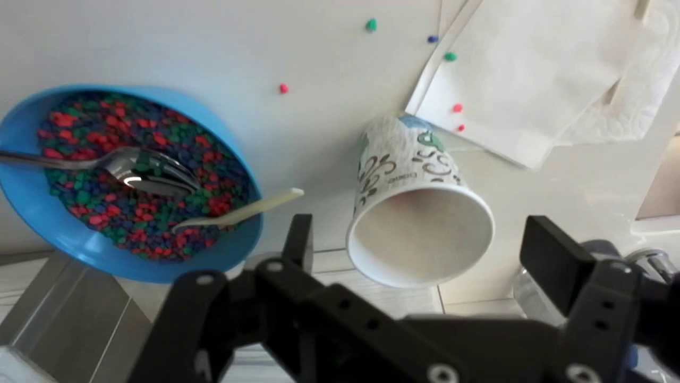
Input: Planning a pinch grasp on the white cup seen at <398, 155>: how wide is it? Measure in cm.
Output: Probably around 8.1 centimetres.
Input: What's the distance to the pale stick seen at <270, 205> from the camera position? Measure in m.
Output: Its depth is about 0.258 metres.
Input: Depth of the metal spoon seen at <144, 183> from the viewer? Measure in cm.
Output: It's roughly 28.9 centimetres from the lens.
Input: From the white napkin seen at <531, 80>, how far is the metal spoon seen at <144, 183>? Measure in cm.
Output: It comes to 29.6 centimetres.
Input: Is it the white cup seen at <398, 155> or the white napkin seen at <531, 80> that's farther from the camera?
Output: That's the white napkin.
